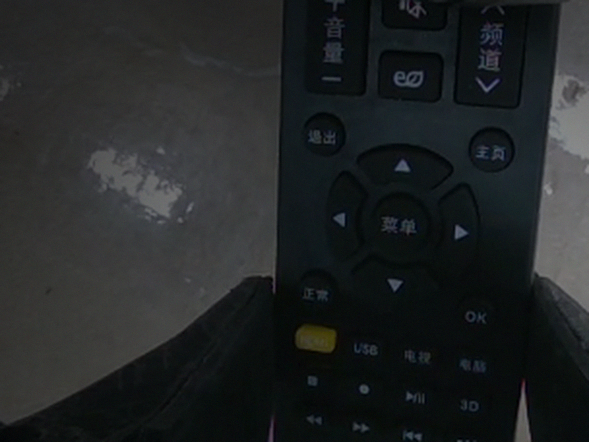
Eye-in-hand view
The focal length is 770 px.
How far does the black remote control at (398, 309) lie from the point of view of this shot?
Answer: 5.2 in
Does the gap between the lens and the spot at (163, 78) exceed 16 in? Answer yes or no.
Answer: no
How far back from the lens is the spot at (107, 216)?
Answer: 7.7 in
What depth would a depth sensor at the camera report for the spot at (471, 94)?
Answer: 4.7 in
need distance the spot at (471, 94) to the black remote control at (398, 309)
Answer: 1.5 in
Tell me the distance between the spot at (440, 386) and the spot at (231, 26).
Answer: 3.9 in
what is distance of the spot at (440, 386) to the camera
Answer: 5.2 in
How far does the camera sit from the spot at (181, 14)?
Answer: 7.3 in
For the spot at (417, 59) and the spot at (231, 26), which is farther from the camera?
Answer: the spot at (231, 26)
